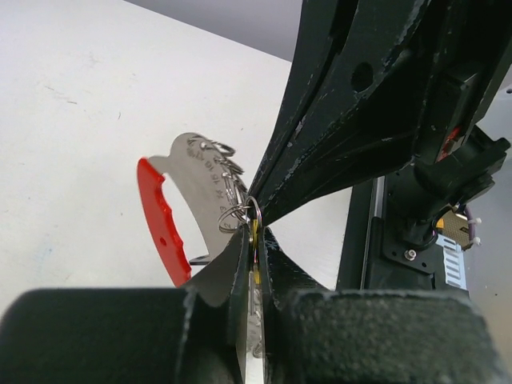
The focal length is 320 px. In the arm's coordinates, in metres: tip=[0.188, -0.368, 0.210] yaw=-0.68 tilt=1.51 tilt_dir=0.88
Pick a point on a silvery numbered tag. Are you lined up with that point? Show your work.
Silvery numbered tag: pixel (200, 167)
Spot straight below the gripper: (254, 233)
Gap right in the image ≈ -0.029 m
Gap up in the image ≈ 0.025 m
Image right, in the arm's axes = (cos(yaw), sin(yaw)) = (cos(-0.68), sin(-0.68)) = (0.778, -0.629)
Image up, in the arm's axes = (-sin(yaw), cos(yaw)) = (0.629, 0.778)
Move = gap right · image right + gap up · image up = -0.029 · (0.778, -0.629) + 0.025 · (0.629, 0.778) = (-0.007, 0.038) m
Target = tip + move = (0.188, -0.368) + (-0.007, 0.038) = (0.181, -0.330) m
Length of the move = √((-0.007)² + 0.038²) = 0.039 m
Lined up (within 0.02 m)? 0.039 ≥ 0.02, so no
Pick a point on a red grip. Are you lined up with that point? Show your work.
Red grip: pixel (168, 240)
Spot straight below the gripper: (254, 233)
Gap right in the image ≈ -0.043 m
Gap up in the image ≈ 0.012 m, after correcting for the viewing angle (in raw pixels, the point is below the landing spot)
Image right, in the arm's axes = (cos(yaw), sin(yaw)) = (cos(-0.68), sin(-0.68)) = (0.778, -0.629)
Image up, in the arm's axes = (-sin(yaw), cos(yaw)) = (0.629, 0.778)
Move = gap right · image right + gap up · image up = -0.043 · (0.778, -0.629) + 0.012 · (0.629, 0.778) = (-0.026, 0.036) m
Target = tip + move = (0.188, -0.368) + (-0.026, 0.036) = (0.162, -0.332) m
Length of the move = √((-0.026)² + 0.036²) = 0.044 m
Lined up (within 0.02 m)? 0.044 ≥ 0.02, so no
